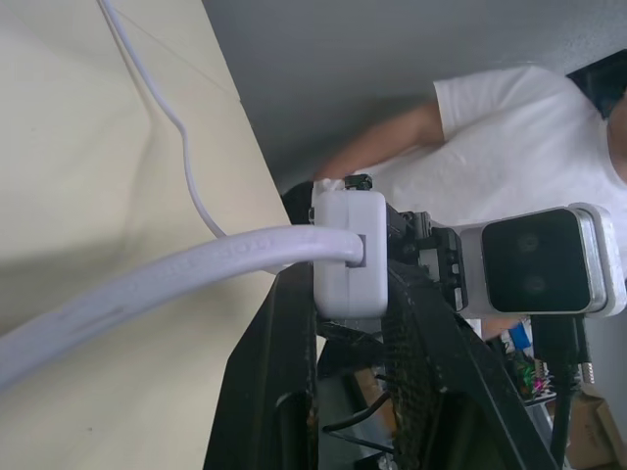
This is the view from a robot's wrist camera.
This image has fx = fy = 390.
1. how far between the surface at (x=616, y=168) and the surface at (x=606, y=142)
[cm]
5.4
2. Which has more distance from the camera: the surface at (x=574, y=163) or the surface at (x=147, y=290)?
surface at (x=574, y=163)
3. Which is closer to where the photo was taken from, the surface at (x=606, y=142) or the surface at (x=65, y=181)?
surface at (x=65, y=181)
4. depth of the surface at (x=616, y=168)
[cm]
71.2
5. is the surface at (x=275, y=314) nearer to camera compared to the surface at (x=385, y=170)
yes
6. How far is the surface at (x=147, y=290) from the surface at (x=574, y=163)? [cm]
85.0
